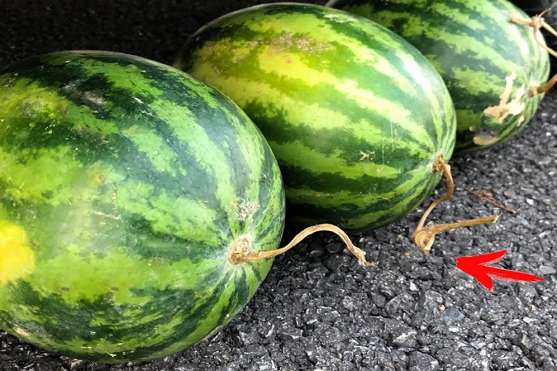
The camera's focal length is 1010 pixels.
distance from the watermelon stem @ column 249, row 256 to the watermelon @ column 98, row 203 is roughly 4.2 in
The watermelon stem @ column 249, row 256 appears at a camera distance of 26.1 in.
